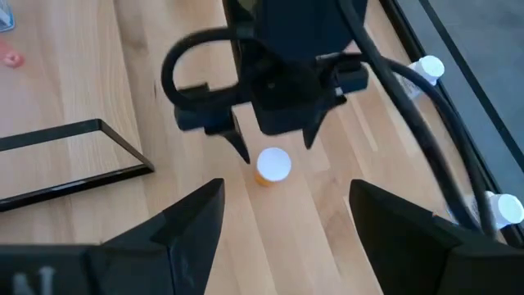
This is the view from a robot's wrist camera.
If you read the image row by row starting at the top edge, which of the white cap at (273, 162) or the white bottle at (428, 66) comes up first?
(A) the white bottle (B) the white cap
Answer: (A)
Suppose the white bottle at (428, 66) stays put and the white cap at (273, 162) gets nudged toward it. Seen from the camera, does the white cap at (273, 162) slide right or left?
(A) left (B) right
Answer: (B)
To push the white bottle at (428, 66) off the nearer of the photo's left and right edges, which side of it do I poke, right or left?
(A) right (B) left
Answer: (B)
